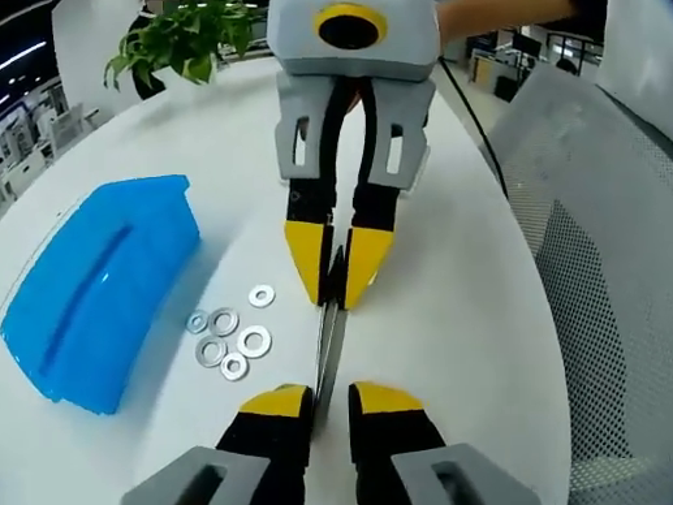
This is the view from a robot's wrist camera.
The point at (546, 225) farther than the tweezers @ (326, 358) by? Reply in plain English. Along the optical axis, the point at (546, 225) is offset behind the tweezers @ (326, 358) by 7 cm.
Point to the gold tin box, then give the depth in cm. I can't tell, because I don't see any gold tin box.
